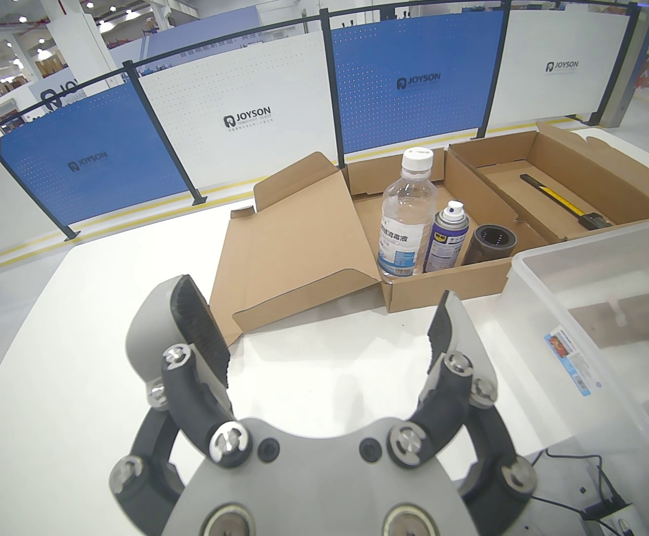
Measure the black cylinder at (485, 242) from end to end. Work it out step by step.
Physical size ≈ 5.6 cm
Edges: (469, 246), (515, 237)
Size in pixels = √((515 - 469)² + (246 - 237)²) = 47 px
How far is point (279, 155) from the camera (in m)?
2.29
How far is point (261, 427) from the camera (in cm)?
6.4
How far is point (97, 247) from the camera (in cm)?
56.9
